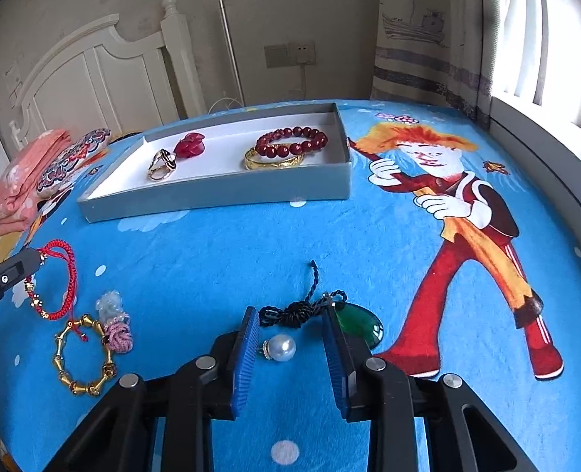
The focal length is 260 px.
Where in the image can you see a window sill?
(559,165)

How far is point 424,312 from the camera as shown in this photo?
0.124 metres

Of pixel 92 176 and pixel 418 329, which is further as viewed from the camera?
pixel 92 176

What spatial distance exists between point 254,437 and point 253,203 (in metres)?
0.168

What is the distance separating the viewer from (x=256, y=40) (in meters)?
0.710

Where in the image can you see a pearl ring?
(283, 347)

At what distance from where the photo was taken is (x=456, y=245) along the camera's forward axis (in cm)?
15.3

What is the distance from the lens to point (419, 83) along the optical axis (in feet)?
1.554

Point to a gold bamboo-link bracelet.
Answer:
(81, 365)

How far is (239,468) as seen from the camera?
7.9 cm

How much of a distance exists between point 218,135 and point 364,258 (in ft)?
0.906

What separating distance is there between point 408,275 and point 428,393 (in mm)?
92

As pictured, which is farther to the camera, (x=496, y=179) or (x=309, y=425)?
(x=496, y=179)

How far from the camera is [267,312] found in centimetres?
13.5

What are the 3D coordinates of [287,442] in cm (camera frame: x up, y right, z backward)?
(-9.2, -0.1, -8.7)

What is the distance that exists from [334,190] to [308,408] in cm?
14.9

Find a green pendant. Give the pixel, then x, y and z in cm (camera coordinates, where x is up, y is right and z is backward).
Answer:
(362, 325), at (-4.4, 3.5, -11.7)

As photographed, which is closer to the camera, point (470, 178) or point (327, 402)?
point (327, 402)

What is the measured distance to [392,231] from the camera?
0.170m

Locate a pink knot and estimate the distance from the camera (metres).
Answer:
(119, 336), 0.121 metres

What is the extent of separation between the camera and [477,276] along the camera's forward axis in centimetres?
13.3

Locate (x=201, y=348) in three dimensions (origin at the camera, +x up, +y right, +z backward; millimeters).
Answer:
(-62, -50, -126)
